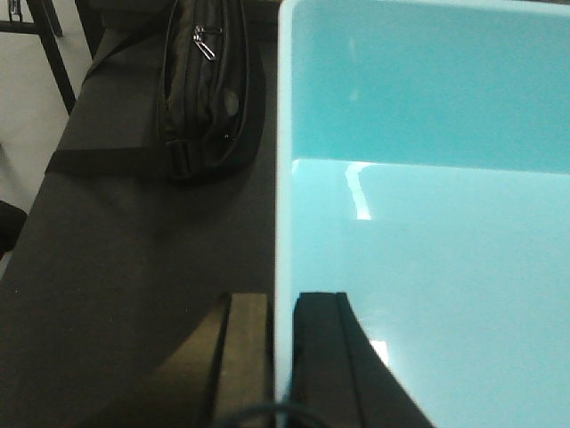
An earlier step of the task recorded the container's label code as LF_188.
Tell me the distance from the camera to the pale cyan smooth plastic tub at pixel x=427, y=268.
About 21 centimeters
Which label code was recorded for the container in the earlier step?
LF_188
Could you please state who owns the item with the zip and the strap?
The photo cannot show that.
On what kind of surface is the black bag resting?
On a dark, flat surface.
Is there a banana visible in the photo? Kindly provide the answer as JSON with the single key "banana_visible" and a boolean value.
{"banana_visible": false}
